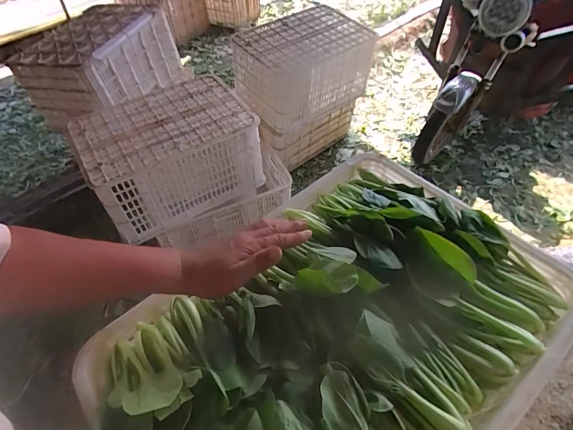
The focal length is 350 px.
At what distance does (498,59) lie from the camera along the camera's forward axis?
1.693 metres

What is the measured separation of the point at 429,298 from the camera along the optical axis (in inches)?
18.23

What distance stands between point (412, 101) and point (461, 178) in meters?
0.831

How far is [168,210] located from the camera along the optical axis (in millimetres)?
1257

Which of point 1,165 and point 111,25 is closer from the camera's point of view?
point 111,25

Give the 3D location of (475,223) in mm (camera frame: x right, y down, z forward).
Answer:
(293, 13, 546)

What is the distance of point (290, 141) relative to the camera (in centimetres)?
170.8

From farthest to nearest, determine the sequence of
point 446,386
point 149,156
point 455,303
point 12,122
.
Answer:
point 12,122, point 149,156, point 455,303, point 446,386

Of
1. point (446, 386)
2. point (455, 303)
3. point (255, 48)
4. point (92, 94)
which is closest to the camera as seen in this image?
point (446, 386)

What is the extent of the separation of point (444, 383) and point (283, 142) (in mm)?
1388

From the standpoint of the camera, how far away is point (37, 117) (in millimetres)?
2164

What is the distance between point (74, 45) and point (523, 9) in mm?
1880

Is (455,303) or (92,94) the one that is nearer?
(455,303)

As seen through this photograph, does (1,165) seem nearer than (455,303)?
No

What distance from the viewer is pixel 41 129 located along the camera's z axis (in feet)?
7.009

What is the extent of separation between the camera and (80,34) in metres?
1.440

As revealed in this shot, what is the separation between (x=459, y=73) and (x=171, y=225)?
160.8 cm

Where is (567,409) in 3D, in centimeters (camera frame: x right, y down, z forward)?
(90.8, 62.8, 113.6)

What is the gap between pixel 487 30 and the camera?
64.56 inches

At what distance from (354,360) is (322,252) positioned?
158 millimetres

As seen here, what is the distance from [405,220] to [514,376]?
0.772ft

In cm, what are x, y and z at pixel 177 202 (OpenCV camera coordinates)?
(-38.8, -4.5, 124.9)

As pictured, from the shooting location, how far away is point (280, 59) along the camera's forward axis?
4.697 feet
